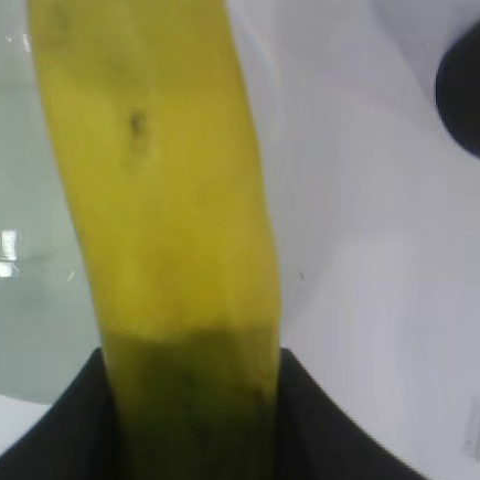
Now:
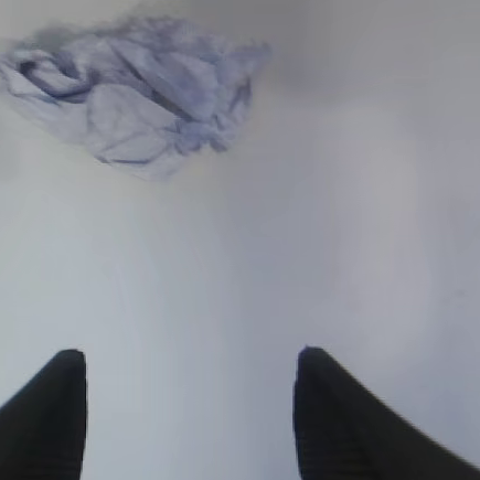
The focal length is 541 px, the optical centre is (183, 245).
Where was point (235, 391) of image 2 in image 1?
out of view
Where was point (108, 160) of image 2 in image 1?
out of view
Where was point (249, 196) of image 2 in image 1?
out of view
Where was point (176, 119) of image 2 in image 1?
out of view
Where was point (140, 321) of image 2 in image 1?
out of view
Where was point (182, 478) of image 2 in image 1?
out of view
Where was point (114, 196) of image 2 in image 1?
out of view
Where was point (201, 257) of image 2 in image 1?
out of view
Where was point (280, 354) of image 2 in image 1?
out of view
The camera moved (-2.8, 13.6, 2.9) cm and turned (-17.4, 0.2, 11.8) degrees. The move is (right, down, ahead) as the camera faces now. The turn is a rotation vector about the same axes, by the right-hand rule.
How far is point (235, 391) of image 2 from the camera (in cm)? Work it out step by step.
Match in image 1: out of view, so can't triangulate
Depth ≈ 29.7 cm
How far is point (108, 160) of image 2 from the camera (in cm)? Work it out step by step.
Match in image 1: out of view, so can't triangulate
Depth ≈ 26.8 cm
